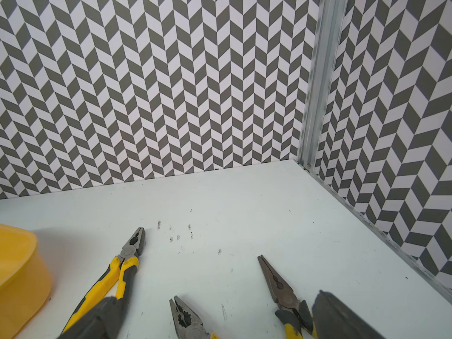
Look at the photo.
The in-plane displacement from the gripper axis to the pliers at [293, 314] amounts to 0.09 metres right and 0.10 metres down.
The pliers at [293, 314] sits 0.15 metres from the gripper's fingertips.
